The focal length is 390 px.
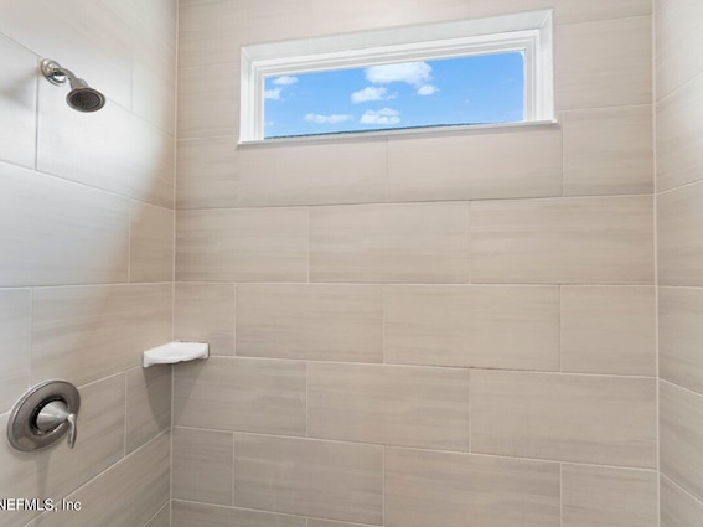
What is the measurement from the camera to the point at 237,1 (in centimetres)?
134

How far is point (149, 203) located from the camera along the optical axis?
1.23 metres

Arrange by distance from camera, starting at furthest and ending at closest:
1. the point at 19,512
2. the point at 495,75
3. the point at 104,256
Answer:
the point at 495,75
the point at 104,256
the point at 19,512

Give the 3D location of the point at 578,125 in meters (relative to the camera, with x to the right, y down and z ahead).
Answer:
(0.65, -0.39, 1.15)

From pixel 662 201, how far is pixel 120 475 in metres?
1.69

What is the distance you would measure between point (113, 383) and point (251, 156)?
31.5 inches

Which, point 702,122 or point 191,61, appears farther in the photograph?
point 191,61

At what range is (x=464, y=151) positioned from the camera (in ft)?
3.93

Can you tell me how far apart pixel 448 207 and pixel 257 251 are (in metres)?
0.63

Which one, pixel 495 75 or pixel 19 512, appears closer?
pixel 19 512

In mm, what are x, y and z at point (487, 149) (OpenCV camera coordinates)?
(405, -340, 1186)

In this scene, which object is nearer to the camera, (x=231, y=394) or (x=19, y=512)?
(x=19, y=512)

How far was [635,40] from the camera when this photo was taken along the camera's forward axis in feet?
3.70

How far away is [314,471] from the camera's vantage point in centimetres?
126

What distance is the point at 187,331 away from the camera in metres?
1.34

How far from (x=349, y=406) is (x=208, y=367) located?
0.49 metres

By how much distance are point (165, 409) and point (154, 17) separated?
129 cm

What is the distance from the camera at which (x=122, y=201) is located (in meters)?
1.11

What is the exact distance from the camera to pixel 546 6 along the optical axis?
1.18m

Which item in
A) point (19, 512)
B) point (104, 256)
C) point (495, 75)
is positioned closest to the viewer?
point (19, 512)

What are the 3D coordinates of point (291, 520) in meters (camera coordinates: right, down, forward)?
(-0.19, 0.82, 1.26)

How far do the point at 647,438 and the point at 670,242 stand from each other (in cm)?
54

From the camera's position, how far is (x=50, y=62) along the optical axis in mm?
836
